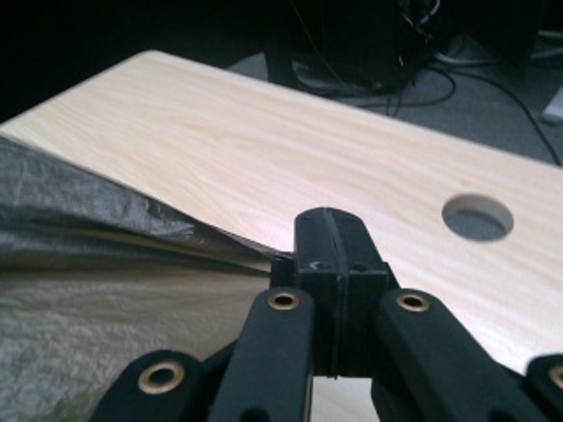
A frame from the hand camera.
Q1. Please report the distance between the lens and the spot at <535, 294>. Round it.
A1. Its depth is about 24 centimeters.

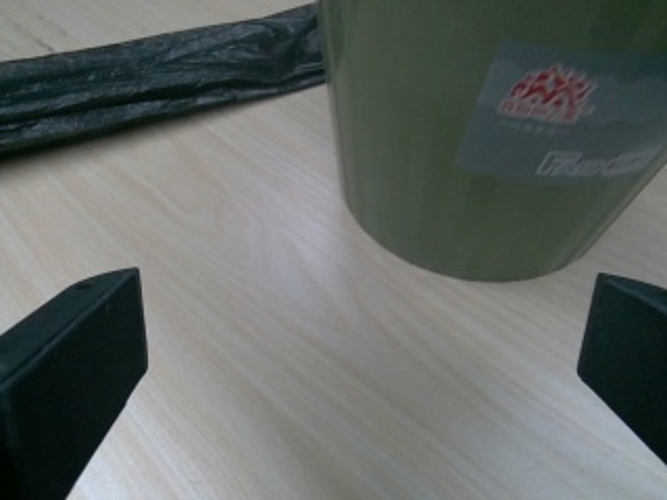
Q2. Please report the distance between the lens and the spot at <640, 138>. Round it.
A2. Its depth is about 16 centimeters.

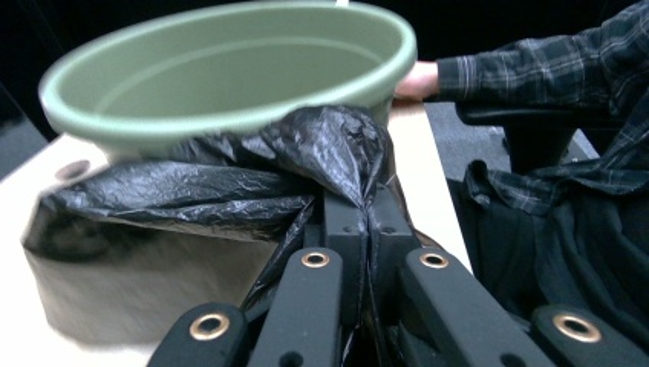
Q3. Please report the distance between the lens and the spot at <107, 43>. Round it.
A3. Its depth is about 23 centimeters.

